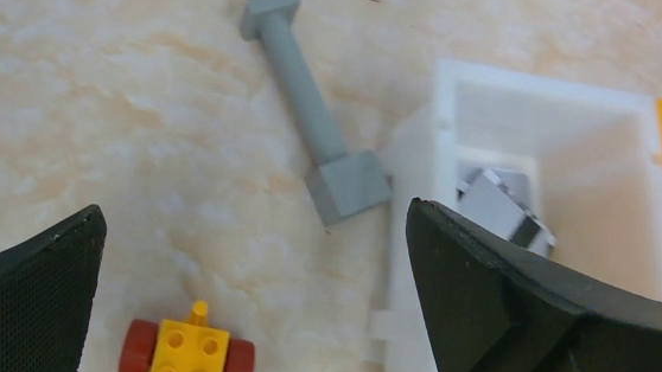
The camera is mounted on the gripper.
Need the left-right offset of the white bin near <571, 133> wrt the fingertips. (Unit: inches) right: 6.7 in
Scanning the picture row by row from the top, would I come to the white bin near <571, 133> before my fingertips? yes
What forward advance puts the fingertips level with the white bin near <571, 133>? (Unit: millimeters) 107 mm
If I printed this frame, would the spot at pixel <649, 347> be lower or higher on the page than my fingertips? lower
